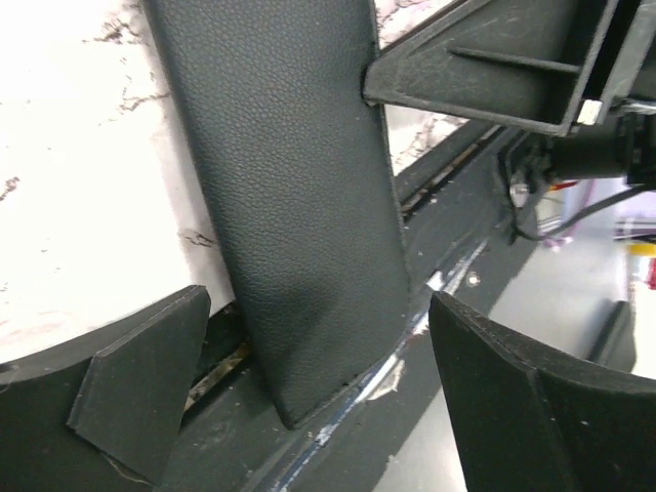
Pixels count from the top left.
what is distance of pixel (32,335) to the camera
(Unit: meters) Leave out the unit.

0.117

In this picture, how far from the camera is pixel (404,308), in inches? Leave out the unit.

8.2

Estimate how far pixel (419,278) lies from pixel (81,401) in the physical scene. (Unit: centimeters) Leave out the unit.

21.3

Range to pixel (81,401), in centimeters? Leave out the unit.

7.4

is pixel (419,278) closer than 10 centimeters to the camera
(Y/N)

N

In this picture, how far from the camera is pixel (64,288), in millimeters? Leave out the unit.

122

